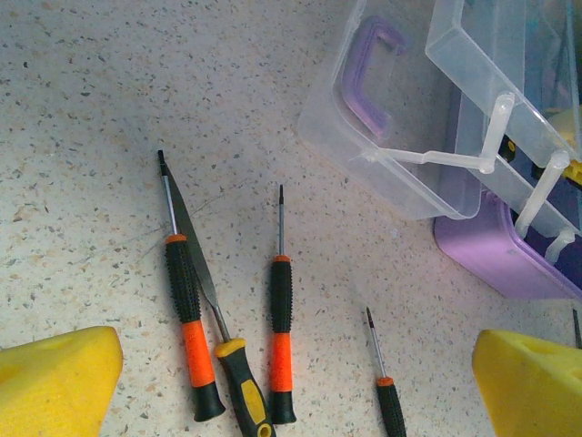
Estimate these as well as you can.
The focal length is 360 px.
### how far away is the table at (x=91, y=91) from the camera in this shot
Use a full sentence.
Along the camera's viewing axis, the table at (x=91, y=91) is 19.3 centimeters out.

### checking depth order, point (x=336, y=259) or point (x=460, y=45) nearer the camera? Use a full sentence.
Looking at point (x=336, y=259) and point (x=460, y=45), the camera sits closer to point (x=460, y=45).

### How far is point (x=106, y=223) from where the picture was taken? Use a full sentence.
The camera's distance to point (x=106, y=223) comes out to 18.2 centimeters.

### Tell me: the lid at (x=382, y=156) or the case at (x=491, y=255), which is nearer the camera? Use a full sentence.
Measured from the camera, the closer of the lid at (x=382, y=156) and the case at (x=491, y=255) is the lid.

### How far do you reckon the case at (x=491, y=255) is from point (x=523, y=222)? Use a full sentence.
The real-world distance between the case at (x=491, y=255) and point (x=523, y=222) is approximately 4.4 centimeters.

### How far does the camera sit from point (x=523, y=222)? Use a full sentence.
From the viewpoint of this photo, point (x=523, y=222) is 26.4 centimeters away.

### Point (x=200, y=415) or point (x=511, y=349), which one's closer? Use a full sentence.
In this photo, of point (x=511, y=349) and point (x=200, y=415), the one closer to the camera is point (x=511, y=349).

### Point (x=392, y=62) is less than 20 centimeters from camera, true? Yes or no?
No.

